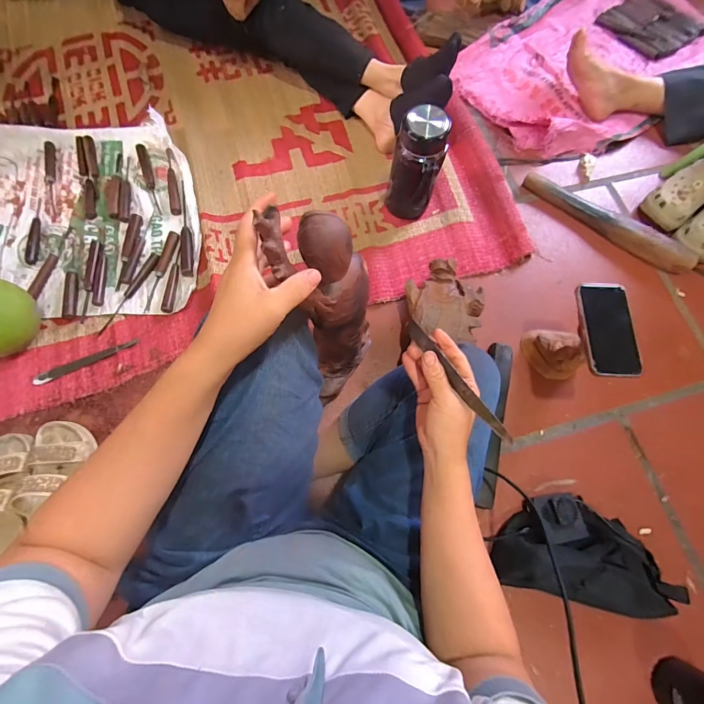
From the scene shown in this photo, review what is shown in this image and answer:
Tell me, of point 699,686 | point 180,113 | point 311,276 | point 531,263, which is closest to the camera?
point 311,276

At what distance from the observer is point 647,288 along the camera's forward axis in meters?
0.756

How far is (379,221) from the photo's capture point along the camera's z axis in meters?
0.802

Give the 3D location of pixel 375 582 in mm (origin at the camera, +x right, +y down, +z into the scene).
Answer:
(24, 233, 362)

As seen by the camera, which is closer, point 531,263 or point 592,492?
point 592,492

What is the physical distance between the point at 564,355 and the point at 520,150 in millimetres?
525

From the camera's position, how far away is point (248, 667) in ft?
0.688

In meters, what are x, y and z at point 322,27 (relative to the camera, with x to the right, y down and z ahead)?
(-0.064, -0.713, 0.788)

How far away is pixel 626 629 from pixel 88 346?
3.483 feet

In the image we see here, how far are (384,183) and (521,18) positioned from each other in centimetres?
64.1

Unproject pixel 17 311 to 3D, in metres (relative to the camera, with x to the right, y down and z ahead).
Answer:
(-0.578, -0.070, 0.619)

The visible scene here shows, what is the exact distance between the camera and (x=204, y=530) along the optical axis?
365 millimetres

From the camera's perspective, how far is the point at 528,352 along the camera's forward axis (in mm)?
706

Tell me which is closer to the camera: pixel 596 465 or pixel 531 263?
pixel 596 465

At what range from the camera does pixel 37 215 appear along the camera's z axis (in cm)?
76.7

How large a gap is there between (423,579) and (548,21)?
1382 mm

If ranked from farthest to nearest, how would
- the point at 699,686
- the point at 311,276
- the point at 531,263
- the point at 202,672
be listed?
the point at 531,263 → the point at 699,686 → the point at 311,276 → the point at 202,672

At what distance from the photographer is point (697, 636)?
0.578 metres

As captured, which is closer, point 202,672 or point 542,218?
point 202,672

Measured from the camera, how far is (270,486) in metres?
0.388

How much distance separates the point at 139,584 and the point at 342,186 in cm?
80.3

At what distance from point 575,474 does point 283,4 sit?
44.49 inches

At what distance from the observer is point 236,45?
865mm
